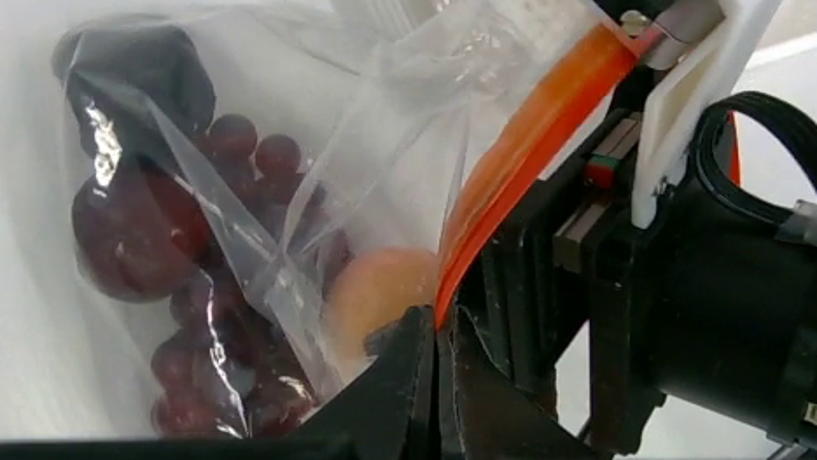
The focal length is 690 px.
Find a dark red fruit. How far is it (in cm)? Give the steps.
Location: (140, 228)
Endpoints: (86, 183), (182, 279)
Apparent size = sqrt((182 - 86)**2 + (279 - 183)**2) = 136 px
Real size ~ 5.5 cm
Distance = focal length * real size / apparent size = 690 * 5.5 / 136 = 27.9 cm
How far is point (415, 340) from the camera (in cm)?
12.1
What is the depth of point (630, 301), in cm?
15.4
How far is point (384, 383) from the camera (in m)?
0.100
